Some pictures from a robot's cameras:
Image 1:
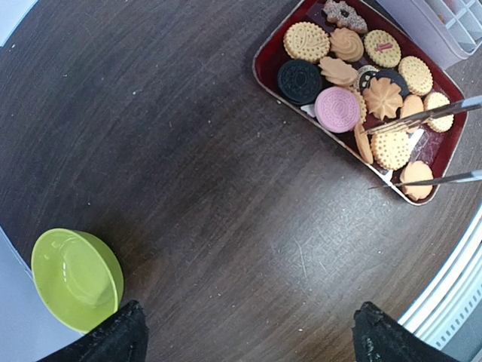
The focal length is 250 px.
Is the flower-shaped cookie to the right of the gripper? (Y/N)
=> Y
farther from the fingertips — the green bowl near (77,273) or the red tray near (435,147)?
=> red tray
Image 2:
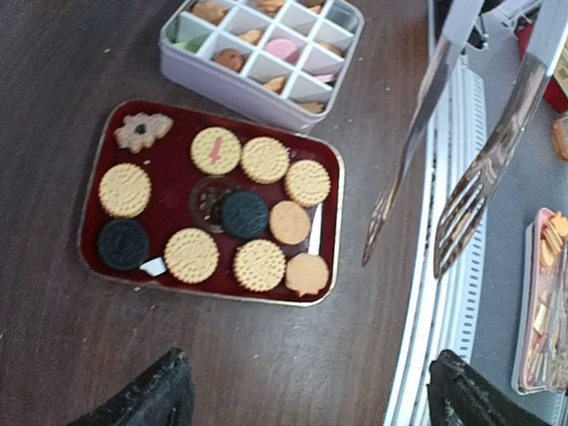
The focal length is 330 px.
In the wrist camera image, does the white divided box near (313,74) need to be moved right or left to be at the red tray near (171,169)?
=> left
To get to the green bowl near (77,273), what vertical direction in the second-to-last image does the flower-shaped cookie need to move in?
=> down
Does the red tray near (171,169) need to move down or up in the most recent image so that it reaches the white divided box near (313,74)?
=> up
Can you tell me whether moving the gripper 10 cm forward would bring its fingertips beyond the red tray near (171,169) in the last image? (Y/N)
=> N
